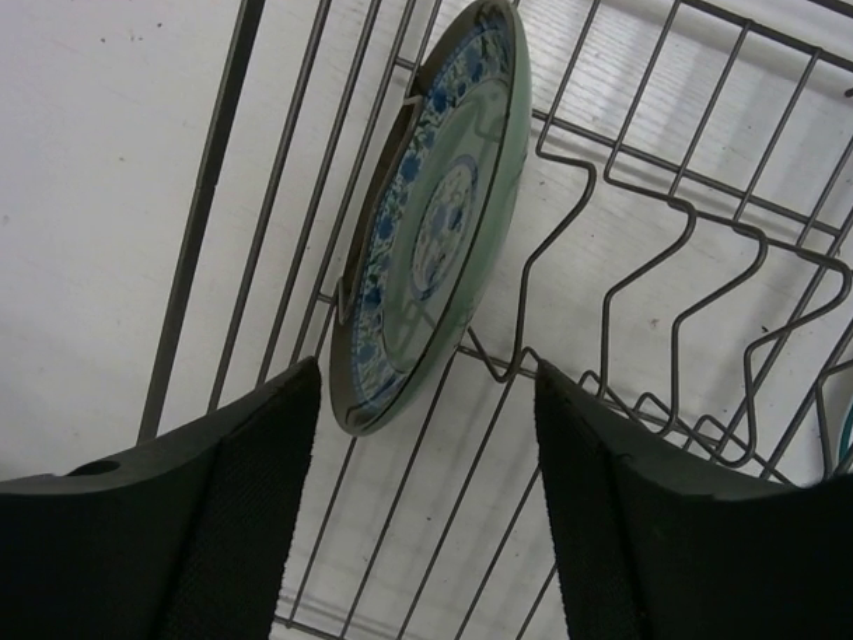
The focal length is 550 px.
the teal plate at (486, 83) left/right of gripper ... Right
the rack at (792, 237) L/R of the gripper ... Right
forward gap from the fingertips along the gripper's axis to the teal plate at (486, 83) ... 8.9 centimetres
